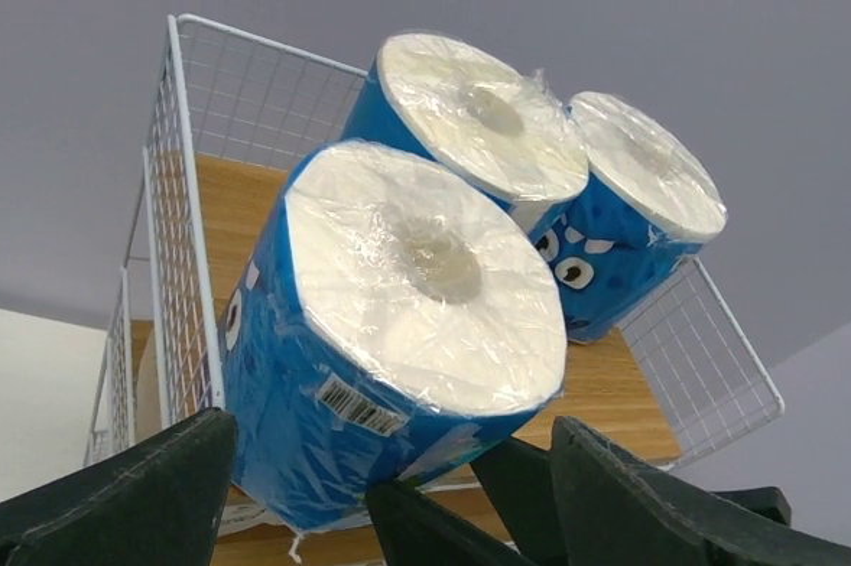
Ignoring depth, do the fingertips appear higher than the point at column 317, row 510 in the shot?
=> Yep.
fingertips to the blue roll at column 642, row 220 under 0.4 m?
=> Yep.
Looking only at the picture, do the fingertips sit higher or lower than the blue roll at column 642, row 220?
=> Lower.
